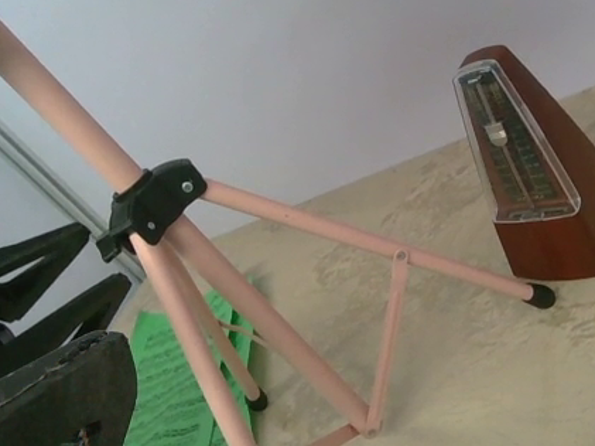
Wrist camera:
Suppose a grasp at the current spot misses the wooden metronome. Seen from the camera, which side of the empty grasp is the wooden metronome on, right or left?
right
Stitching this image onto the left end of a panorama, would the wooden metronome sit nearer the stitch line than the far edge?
yes
